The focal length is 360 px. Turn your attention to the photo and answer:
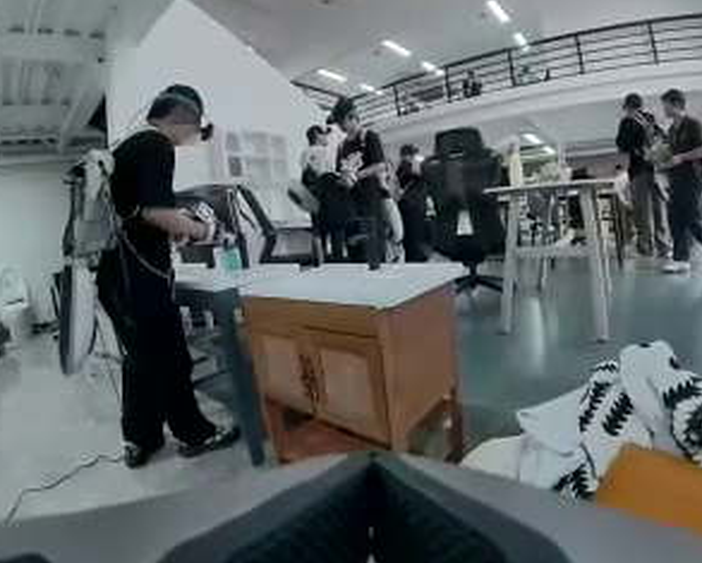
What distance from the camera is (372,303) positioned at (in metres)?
0.846

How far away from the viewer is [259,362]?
48.47 inches

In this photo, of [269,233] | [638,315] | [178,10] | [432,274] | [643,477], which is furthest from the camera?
[178,10]

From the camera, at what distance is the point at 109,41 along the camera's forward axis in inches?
99.22

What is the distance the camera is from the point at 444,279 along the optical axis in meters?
1.013

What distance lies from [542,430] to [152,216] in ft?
4.786

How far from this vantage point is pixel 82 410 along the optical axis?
2.143m

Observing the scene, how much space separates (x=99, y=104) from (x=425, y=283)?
15.400 ft

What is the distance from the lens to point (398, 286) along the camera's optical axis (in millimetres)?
972

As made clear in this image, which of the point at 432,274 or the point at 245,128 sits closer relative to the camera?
the point at 432,274

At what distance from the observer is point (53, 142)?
4700mm

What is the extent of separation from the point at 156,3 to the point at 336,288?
267.3 centimetres

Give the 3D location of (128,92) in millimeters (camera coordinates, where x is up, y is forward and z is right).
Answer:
(1604, 2651, -1918)

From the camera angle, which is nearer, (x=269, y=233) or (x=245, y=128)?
(x=269, y=233)

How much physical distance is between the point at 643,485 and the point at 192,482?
62.77 inches

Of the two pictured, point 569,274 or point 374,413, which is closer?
point 374,413

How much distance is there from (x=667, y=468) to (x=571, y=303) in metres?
1.876

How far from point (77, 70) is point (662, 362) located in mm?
4984

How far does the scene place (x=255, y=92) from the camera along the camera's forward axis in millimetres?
4476

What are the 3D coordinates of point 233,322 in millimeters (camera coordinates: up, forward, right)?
(-160, 1398, -462)

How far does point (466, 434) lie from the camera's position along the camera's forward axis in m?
1.189

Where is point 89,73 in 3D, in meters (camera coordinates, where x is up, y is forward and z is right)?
(2.013, 2.851, -2.566)

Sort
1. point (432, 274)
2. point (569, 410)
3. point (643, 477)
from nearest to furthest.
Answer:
point (643, 477) → point (569, 410) → point (432, 274)
